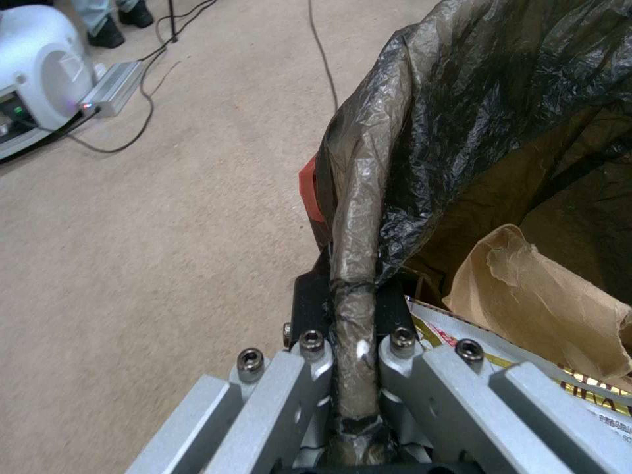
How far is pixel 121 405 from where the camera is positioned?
0.574 m

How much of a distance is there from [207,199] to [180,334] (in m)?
0.299

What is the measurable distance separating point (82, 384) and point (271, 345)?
36.4 centimetres

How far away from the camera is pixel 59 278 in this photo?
29.72 inches

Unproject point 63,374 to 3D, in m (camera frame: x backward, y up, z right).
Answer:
(-0.621, -0.200, -0.492)

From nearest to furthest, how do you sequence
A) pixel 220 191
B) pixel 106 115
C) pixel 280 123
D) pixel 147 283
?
pixel 147 283 < pixel 220 191 < pixel 280 123 < pixel 106 115

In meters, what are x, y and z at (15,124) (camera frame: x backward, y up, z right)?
(-1.014, 0.269, -0.954)

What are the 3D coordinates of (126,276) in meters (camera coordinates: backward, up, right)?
(-0.735, -0.067, -0.436)

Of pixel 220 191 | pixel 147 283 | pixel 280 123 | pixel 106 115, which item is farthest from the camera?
pixel 106 115

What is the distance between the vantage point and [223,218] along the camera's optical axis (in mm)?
798

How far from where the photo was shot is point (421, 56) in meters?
0.145

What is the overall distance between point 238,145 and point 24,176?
694 mm

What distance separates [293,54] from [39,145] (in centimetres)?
92.0

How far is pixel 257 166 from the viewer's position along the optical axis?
0.890 meters

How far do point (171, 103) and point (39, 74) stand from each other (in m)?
0.390

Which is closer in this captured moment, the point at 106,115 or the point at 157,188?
the point at 157,188

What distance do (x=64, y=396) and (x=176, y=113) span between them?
734mm

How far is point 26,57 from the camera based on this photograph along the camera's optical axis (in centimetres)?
100.2

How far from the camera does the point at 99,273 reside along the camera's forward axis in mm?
749

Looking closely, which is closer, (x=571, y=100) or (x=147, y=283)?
(x=571, y=100)

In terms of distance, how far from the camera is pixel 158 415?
555mm

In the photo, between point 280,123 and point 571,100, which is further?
point 280,123

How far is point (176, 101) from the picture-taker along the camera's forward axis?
113.6 cm
